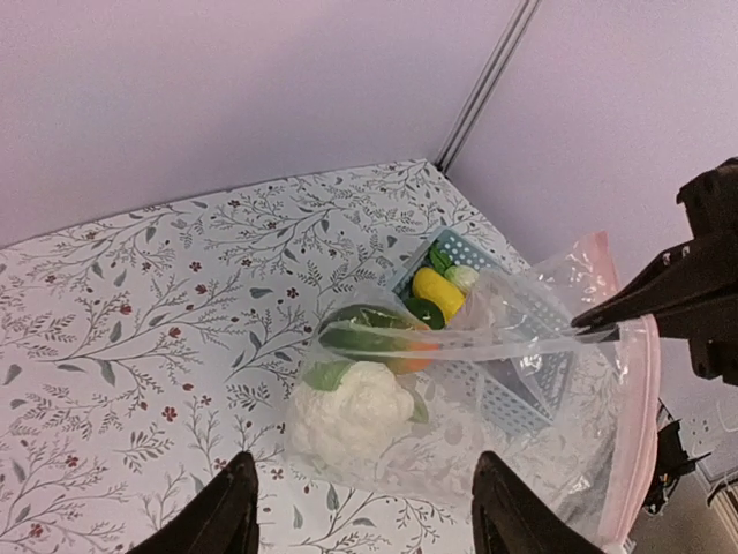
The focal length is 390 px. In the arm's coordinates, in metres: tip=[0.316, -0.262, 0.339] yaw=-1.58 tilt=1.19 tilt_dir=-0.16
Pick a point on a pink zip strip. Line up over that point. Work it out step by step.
Pink zip strip: pixel (637, 439)
Spot straight below the gripper: (253, 531)
Error right in the image ~ 0.106 m
Error up in the image ~ 0.007 m
Image right, in the arm's axes = (cos(yaw), sin(yaw)) = (cos(-1.58), sin(-1.58)) = (-0.009, -1.000)
Image up, in the arm's axes = (-sin(yaw), cos(yaw)) = (1.000, -0.009)
Move = error right * image right + error up * image up = 0.106 * (-0.009, -1.000) + 0.007 * (1.000, -0.009) = (0.006, -0.106) m
Target = tip + move = (0.316, -0.262) + (0.006, -0.106) = (0.322, -0.368) m
Distance to move = sqrt(0.006**2 + (-0.106)**2) = 0.106 m
Lined up before the move (within 0.02 m)? 0.106 >= 0.02, so no
